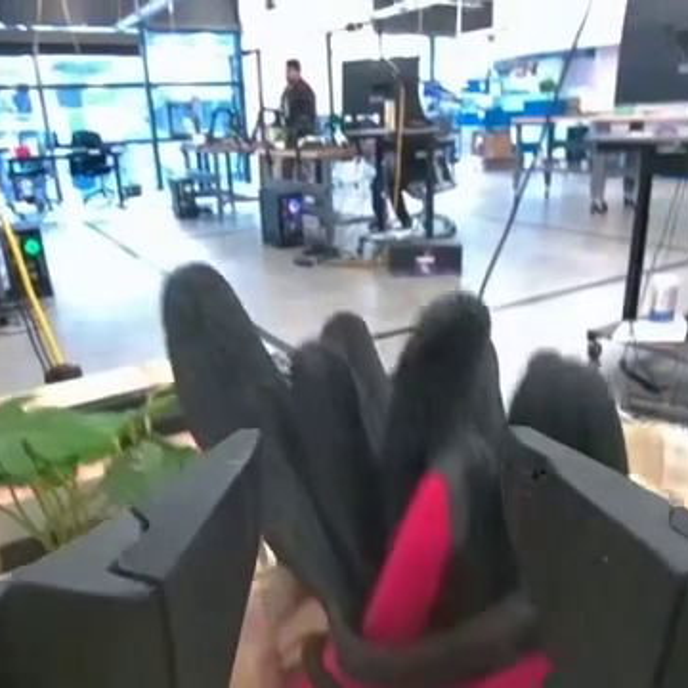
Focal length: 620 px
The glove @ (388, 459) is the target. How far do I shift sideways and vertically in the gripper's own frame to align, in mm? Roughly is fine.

right: 6; down: 33

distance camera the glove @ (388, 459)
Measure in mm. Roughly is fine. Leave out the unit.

170

